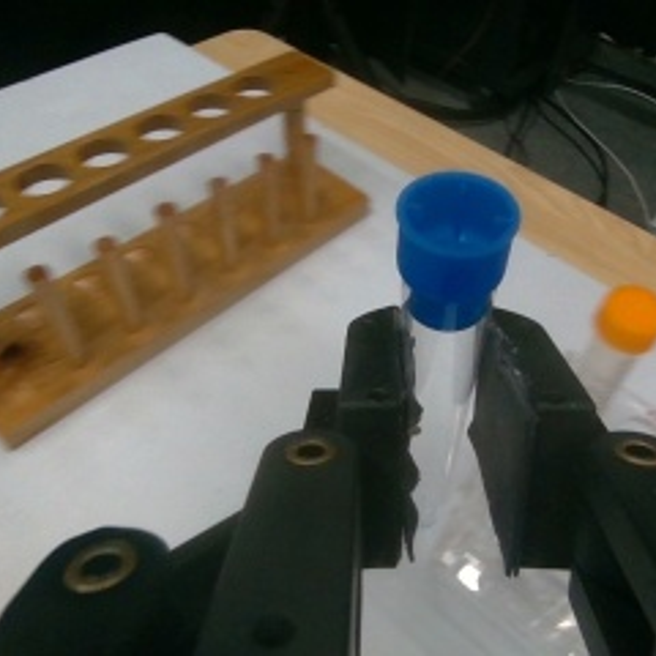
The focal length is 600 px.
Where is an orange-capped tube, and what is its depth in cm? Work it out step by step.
Pixel: (635, 312)
Opposite edges: (595, 325), (635, 357)
Apparent span = √((635 − 595)² + (357 − 325)²) = 51 px
True span ≈ 1.6 cm
Depth = focal length × true span ÷ apparent span = 600 × 1.6 ÷ 51 = 18.8 cm
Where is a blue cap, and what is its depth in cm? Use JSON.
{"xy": [457, 211], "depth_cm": 6.9}
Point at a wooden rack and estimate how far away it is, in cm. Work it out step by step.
Pixel: (31, 359)
Opposite edges: (78, 140), (164, 344)
Apparent span = √((164 − 78)² + (344 − 140)²) = 221 px
True span ≈ 10.2 cm
Depth = focal length × true span ÷ apparent span = 600 × 10.2 ÷ 221 = 27.7 cm
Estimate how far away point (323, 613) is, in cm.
4.7
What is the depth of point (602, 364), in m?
0.20
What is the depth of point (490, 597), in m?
0.24
